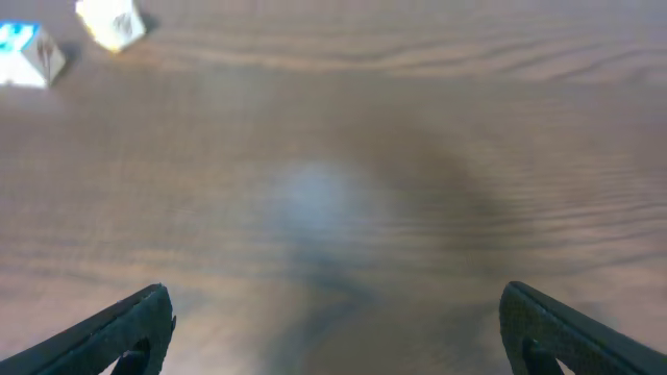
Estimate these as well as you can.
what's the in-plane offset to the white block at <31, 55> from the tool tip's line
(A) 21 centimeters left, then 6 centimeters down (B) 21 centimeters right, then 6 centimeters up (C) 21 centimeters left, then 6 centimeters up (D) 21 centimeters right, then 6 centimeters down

(C) 21 centimeters left, then 6 centimeters up

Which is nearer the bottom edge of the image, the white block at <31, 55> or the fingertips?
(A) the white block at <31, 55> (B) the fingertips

(B) the fingertips

